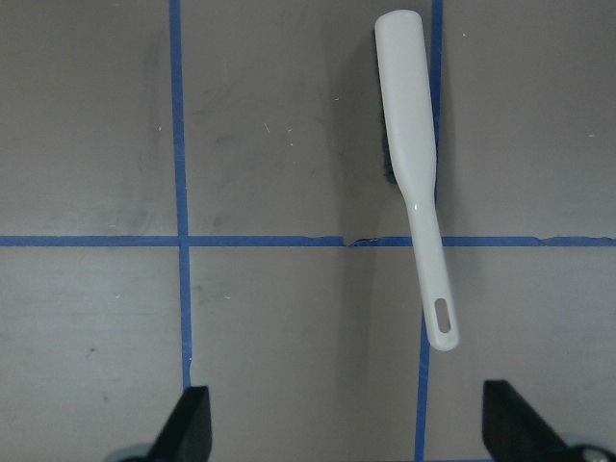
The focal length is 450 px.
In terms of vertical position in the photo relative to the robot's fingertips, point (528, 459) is further down.
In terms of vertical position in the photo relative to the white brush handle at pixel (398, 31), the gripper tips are further down.
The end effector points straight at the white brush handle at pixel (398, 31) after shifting 59 mm right and 200 mm up.
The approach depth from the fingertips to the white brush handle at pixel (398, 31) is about 215 mm.
